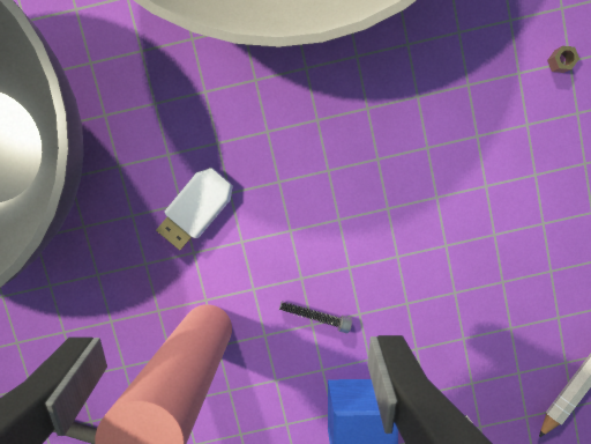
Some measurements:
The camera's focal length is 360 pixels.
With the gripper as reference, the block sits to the right.
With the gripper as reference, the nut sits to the right.
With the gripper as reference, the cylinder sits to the left.
